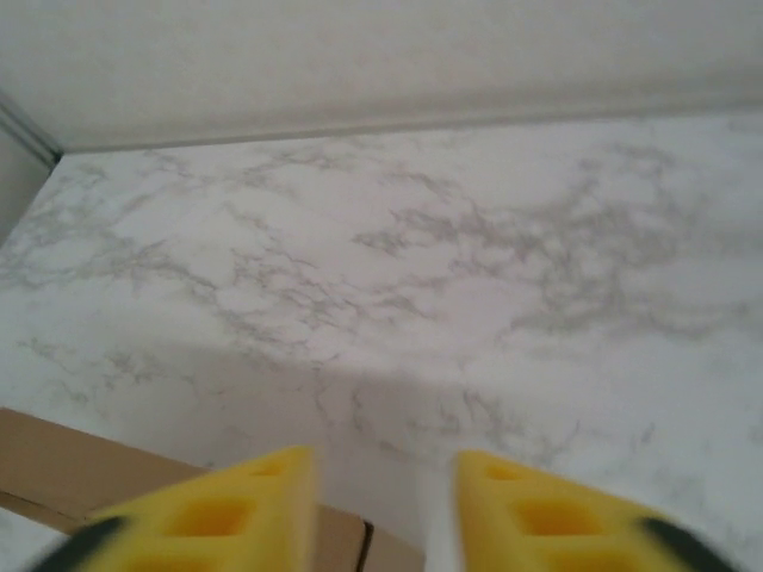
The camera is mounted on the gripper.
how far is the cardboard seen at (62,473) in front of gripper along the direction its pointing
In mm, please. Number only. 127
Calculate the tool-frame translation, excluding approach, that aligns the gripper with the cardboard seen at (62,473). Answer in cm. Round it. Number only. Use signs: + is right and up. -19, -14
